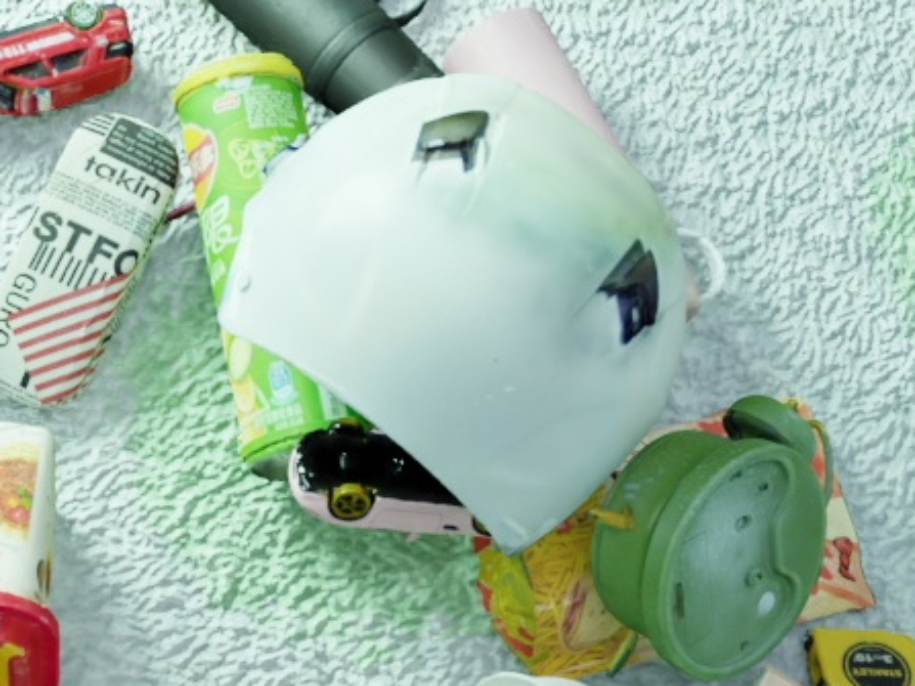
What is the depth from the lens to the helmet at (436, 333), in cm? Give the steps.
Opposite edges: (274, 162), (637, 446)
Physical size across the line of sight ~ 22.0 cm
Apparent size = sqrt((637 - 274)**2 + (446 - 162)**2) = 461 px
Focal length ~ 1880 px
Distance = focal length * physical size / apparent size = 1880 * 22.0 / 461 = 89.7 cm
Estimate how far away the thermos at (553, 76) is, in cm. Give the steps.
Opposite edges: (471, 23), (725, 279)
Physical size across the line of sight ~ 20.1 cm
Apparent size = sqrt((725 - 471)**2 + (279 - 23)**2) = 361 px
Distance = focal length * physical size / apparent size = 1880 * 20.1 / 361 = 104.7 cm
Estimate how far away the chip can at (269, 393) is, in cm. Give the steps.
Opposite edges: (212, 61), (283, 477)
Physical size across the line of sight ~ 22.2 cm
Apparent size = sqrt((283 - 212)**2 + (477 - 61)**2) = 422 px
Distance = focal length * physical size / apparent size = 1880 * 22.2 / 422 = 98.9 cm
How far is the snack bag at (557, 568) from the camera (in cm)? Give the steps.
Opposite edges: (477, 596), (845, 499)
Physical size across the line of sight ~ 19.8 cm
Apparent size = sqrt((845 - 477)**2 + (596 - 499)**2) = 381 px
Distance = focal length * physical size / apparent size = 1880 * 19.8 / 381 = 97.7 cm
